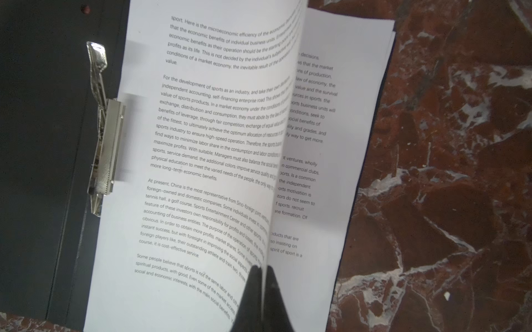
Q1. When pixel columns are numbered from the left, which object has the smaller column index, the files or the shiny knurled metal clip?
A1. The shiny knurled metal clip.

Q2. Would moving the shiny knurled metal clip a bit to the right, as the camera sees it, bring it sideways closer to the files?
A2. Yes.

